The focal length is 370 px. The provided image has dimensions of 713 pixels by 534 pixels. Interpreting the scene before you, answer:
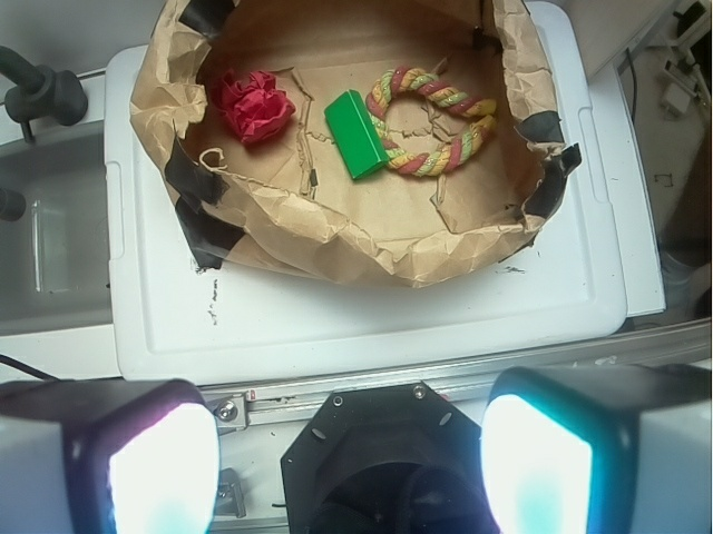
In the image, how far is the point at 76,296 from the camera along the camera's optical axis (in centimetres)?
31.4

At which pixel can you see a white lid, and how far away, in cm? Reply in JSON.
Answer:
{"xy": [368, 324], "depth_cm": 27.5}

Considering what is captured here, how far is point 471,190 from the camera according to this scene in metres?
0.279

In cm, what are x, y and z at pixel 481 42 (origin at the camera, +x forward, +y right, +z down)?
(27.6, 11.2, -18.0)

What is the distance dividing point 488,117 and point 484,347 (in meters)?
0.173

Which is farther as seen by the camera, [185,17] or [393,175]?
[393,175]

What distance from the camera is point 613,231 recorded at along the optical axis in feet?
0.901

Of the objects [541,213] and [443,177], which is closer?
[541,213]

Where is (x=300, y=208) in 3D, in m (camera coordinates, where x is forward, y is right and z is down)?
(0.177, -0.019, -0.031)

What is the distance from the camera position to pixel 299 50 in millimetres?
291

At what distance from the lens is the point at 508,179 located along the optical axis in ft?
0.904

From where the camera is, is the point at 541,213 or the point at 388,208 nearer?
the point at 541,213

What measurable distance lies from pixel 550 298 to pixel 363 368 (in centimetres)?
15.2

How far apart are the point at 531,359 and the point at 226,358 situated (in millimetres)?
232

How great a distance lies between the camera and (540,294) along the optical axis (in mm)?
274

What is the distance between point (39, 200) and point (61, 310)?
0.352 feet

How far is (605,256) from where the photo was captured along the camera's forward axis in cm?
27.4

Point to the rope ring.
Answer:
[435, 120]

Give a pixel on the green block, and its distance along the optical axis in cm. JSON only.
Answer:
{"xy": [353, 134], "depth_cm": 27.3}

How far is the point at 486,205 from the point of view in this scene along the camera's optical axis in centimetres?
27.8
